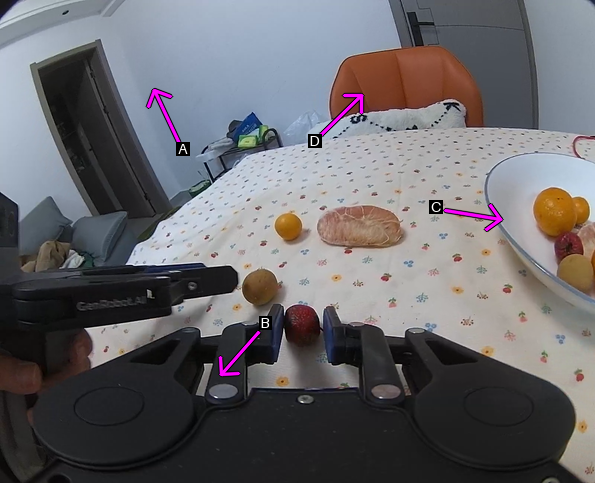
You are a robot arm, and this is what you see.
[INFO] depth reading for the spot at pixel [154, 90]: 199.4 centimeters
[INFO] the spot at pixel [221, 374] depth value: 6.2 centimeters
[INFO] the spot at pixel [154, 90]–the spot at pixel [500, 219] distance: 278.6 centimeters
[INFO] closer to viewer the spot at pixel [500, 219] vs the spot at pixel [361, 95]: the spot at pixel [500, 219]
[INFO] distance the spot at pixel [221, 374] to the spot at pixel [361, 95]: 88.2 centimeters
